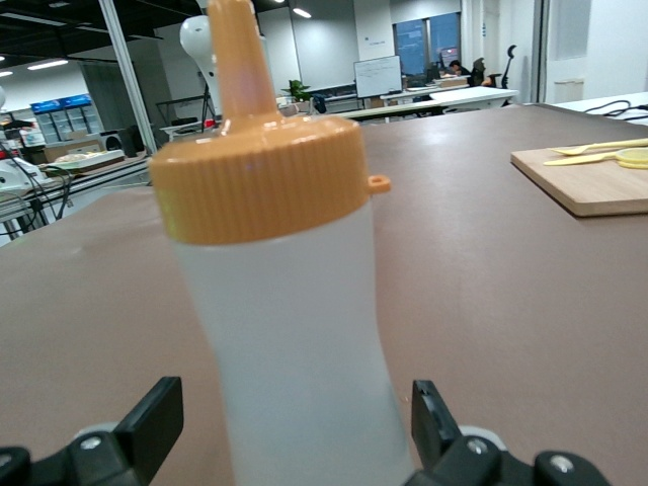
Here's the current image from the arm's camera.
Q: Based on the wrist camera, what up or down move of the end effector aligns it with the bottle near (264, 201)?
A: Up 7.8 centimeters.
Q: How far across, left or right, is the bottle from the jaws?
A: Left 0.2 centimeters.
